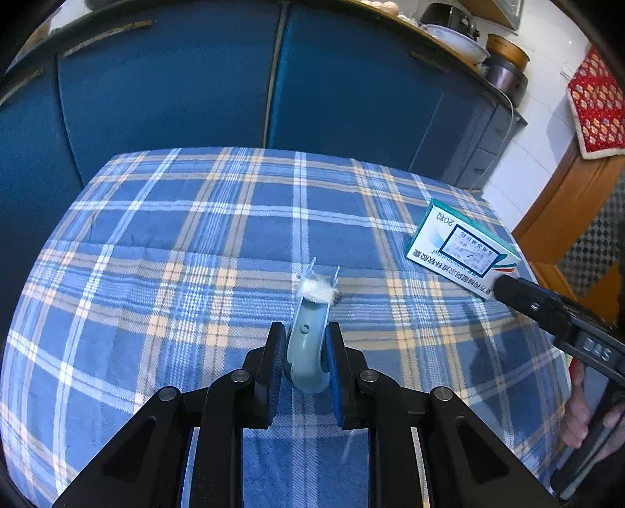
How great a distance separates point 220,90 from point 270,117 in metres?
0.11

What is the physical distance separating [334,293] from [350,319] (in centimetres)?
2.3

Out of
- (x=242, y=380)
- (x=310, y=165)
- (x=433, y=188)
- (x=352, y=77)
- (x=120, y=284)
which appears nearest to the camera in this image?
(x=242, y=380)

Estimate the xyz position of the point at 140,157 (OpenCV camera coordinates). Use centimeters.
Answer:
(-20.4, -13.3, 22.0)

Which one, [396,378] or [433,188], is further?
[433,188]

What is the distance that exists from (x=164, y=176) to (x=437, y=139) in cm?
74.8

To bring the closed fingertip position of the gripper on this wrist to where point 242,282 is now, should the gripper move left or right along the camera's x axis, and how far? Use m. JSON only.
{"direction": "left", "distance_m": 0.039}

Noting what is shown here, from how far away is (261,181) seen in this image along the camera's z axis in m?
0.21

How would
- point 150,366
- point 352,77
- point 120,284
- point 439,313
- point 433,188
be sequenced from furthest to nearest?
point 352,77, point 433,188, point 439,313, point 120,284, point 150,366

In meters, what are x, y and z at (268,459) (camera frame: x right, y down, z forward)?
(-0.018, 0.093, 0.087)

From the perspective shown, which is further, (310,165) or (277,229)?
(310,165)

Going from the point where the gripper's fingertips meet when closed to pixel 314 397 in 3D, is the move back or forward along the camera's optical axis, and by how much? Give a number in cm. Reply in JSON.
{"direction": "back", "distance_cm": 2.0}

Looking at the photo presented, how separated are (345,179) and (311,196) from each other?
54 millimetres

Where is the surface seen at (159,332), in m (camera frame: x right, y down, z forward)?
(-0.084, 0.038, 0.115)

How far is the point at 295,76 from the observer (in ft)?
1.08

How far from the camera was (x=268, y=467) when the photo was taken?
0.09 meters

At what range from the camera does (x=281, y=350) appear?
0.11 meters

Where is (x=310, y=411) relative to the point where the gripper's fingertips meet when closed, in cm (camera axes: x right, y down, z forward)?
(0.2, 3.8, -2.5)

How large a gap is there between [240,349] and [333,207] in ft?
0.46

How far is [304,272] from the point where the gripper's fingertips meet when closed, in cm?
4.0

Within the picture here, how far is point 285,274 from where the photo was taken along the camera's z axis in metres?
0.15

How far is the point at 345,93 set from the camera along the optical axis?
39.1cm

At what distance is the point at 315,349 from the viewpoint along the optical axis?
0.12 metres

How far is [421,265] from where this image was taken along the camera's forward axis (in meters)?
0.18

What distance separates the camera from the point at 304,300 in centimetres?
12.7

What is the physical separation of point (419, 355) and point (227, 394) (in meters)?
0.12
